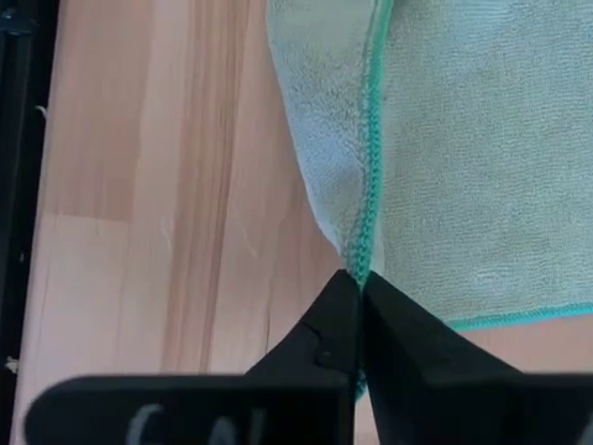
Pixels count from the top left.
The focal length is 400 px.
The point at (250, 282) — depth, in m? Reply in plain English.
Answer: Seen from the camera, the point at (250, 282) lies at a depth of 0.195 m.
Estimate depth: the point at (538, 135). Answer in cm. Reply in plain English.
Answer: In this image, the depth of the point at (538, 135) is roughly 18.5 cm.
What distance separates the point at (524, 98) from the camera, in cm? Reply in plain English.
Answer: The depth of the point at (524, 98) is 18.5 cm.
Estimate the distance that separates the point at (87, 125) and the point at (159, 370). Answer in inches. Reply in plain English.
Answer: The 3D distance between the point at (87, 125) and the point at (159, 370) comes to 4.9 in.
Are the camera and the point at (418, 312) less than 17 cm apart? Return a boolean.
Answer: True
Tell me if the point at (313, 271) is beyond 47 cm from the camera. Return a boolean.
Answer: False
